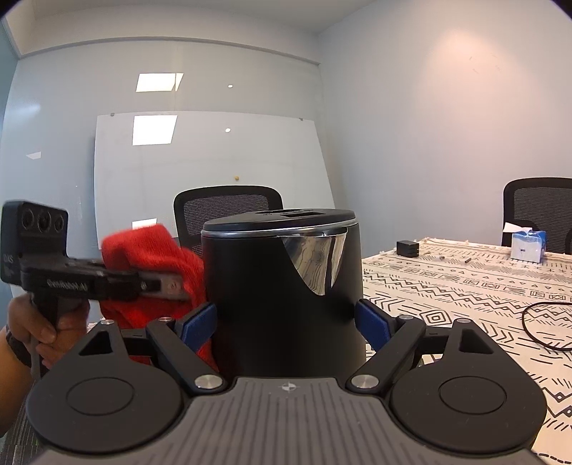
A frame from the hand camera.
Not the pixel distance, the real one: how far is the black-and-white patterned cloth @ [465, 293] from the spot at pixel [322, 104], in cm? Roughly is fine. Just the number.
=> 250
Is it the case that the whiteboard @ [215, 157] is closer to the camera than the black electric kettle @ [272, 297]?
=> No.
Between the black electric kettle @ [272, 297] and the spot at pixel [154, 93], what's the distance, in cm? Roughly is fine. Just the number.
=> 214
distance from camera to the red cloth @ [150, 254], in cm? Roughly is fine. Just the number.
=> 18
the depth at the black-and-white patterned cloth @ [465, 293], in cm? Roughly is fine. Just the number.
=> 40
